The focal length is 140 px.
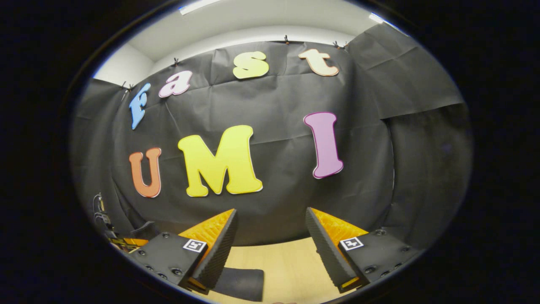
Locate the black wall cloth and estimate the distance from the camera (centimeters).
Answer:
(278, 169), 52.8 centimeters

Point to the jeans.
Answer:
(240,283)

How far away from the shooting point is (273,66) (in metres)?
0.61

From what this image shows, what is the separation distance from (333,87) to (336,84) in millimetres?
36

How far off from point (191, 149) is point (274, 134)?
0.36 m

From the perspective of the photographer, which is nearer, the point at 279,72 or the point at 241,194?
the point at 241,194

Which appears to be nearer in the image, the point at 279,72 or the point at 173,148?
the point at 173,148

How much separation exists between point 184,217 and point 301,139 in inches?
27.12

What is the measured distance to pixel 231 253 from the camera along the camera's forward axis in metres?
0.48

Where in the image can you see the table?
[287, 266]

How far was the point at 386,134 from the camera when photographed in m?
0.56

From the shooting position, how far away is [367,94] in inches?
22.13

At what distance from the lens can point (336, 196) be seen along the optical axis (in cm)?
57.1

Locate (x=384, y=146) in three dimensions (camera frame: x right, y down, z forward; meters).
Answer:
(0.631, -0.058, 0.562)

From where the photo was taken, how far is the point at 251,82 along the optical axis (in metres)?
0.59

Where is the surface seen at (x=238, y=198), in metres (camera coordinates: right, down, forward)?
(-0.133, 0.198, 0.511)

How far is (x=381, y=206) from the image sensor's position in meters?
0.56

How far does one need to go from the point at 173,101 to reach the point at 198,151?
37.4cm

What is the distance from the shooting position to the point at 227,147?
0.52m
